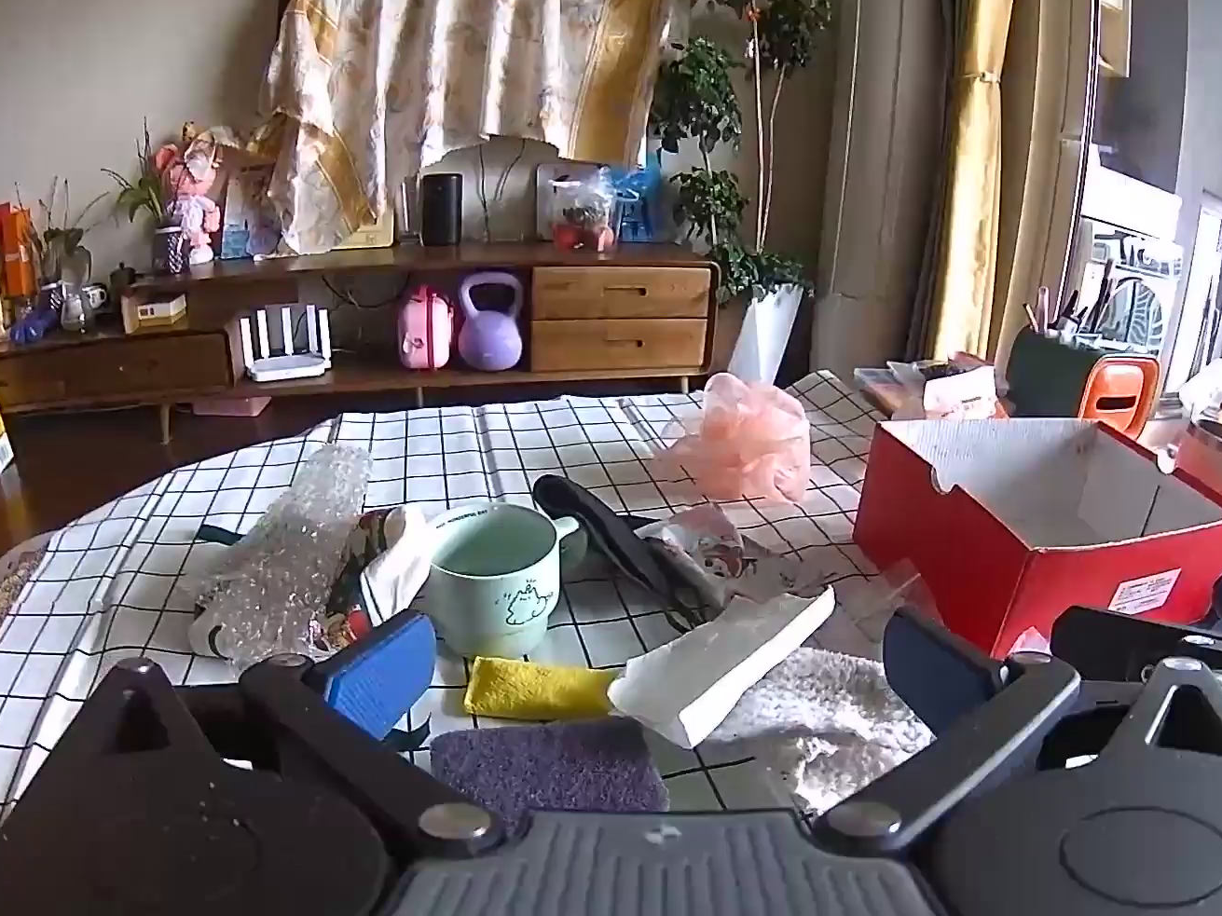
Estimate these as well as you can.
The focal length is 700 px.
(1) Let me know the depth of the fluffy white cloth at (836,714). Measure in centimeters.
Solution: About 32.9 centimeters from the camera.
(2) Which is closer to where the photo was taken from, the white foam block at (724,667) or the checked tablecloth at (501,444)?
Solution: Pretty sure it's the white foam block.
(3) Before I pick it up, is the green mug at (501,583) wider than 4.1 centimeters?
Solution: Yes.
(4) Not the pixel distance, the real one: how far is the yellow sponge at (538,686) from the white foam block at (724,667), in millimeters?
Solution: Roughly 108 millimeters in a straight line.
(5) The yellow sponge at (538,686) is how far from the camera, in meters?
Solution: Somewhere near 0.375 meters.
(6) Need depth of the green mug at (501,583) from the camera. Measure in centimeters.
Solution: The green mug at (501,583) sits about 37.6 centimeters away.
